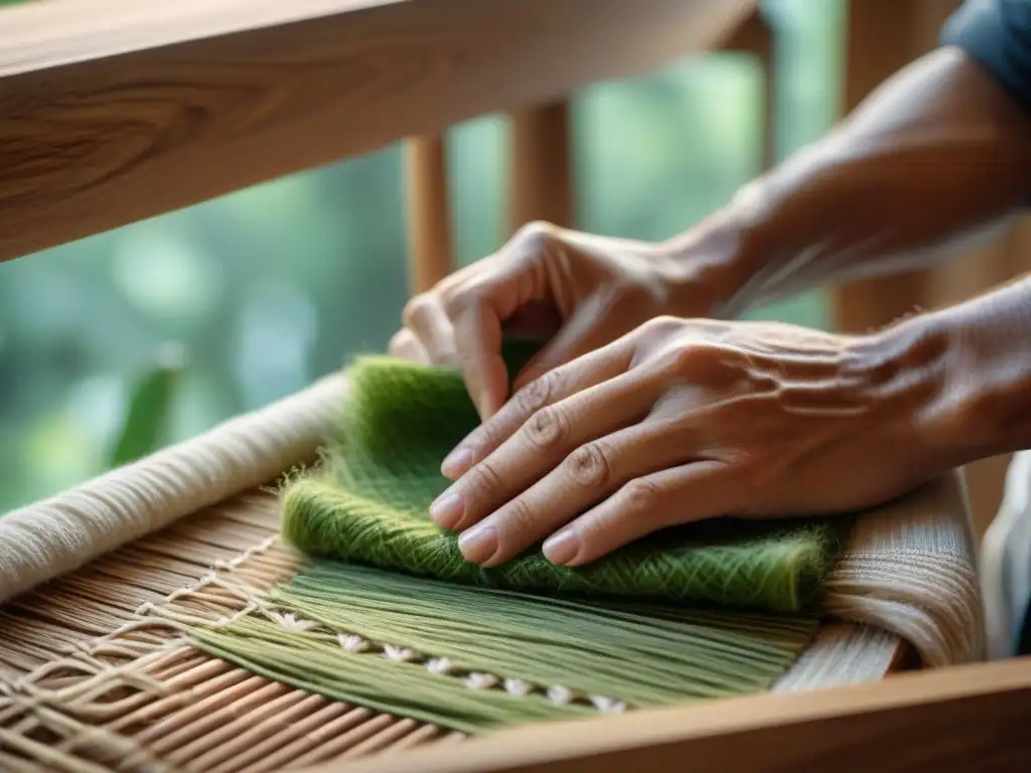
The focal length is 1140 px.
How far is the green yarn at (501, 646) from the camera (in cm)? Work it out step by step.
Edges: (214, 625), (765, 689)
True size ≈ 25.2 cm
Apparent size = √((765 - 214)² + (689 - 625)²) = 555 px
Distance from the camera = focal length · true size / apparent size = 1140 · 25.2 / 555 = 51.8 cm
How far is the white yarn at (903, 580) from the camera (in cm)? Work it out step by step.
Edges: (951, 471), (950, 665)
True size ≈ 9.1 cm
Apparent size = √((951 - 950)² + (665 - 471)²) = 194 px
Distance from the camera = focal length · true size / apparent size = 1140 · 9.1 / 194 = 53.5 cm
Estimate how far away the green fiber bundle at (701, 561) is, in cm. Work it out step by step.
Edges: (324, 450), (838, 554)
True size ≈ 27.4 cm
Apparent size = √((838 - 324)² + (554 - 450)²) = 524 px
Distance from the camera = focal length · true size / apparent size = 1140 · 27.4 / 524 = 59.6 cm
